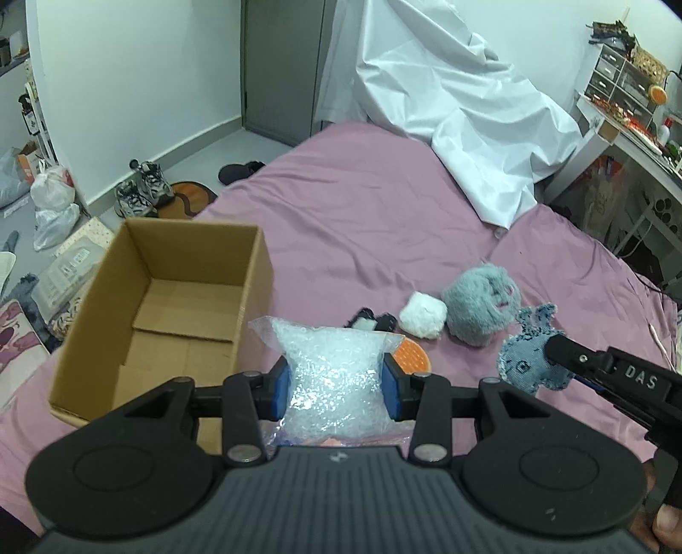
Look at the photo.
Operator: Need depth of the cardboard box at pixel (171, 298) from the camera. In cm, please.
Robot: 30.9
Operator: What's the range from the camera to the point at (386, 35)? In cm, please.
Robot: 53.3
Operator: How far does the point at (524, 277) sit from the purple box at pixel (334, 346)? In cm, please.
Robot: Not in view.
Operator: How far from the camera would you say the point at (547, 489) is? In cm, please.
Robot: 4.1
